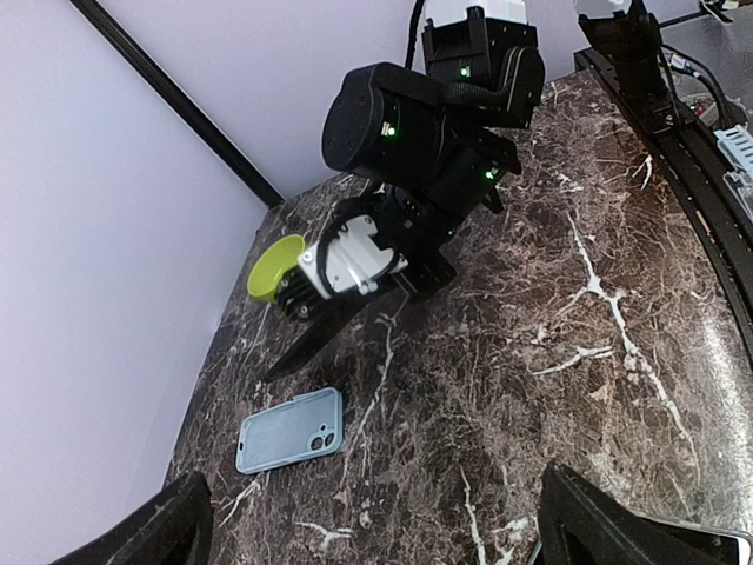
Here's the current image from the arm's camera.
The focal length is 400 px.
How close are the fingertips to the light blue soft phone case located at 299,430, distance-wise? Give it in cm.
35.2
